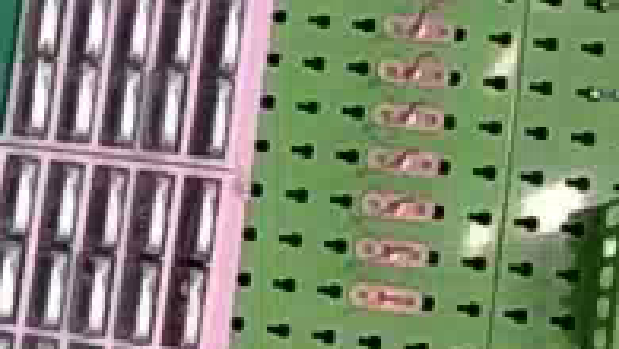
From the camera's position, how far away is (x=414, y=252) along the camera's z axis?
748mm

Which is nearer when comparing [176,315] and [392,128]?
[176,315]

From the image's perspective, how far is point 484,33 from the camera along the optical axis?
788 mm

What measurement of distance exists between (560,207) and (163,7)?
459 mm

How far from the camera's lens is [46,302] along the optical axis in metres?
0.589

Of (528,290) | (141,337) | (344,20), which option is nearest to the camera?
(141,337)

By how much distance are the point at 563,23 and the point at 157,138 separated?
18.31 inches

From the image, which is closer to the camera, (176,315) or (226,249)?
(176,315)

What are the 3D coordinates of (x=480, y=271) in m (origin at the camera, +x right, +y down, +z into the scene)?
(0.187, 0.108, 0.765)

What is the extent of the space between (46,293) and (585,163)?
1.868ft

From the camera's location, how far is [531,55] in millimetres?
783

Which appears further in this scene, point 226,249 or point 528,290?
point 528,290

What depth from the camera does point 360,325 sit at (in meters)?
0.735

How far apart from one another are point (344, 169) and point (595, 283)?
284mm

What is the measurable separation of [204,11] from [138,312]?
278 mm

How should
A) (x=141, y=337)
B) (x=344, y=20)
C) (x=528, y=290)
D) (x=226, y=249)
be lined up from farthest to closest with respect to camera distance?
(x=344, y=20) > (x=528, y=290) > (x=226, y=249) > (x=141, y=337)

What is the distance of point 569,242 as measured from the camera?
74.8cm

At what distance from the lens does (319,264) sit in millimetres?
747

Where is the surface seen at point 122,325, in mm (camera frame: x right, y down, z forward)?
(-167, 134, 589)

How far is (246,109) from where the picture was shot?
679 millimetres

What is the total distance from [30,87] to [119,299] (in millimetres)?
214

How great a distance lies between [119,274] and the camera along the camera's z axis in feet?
1.936

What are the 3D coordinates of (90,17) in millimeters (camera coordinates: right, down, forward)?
(-203, -144, 634)
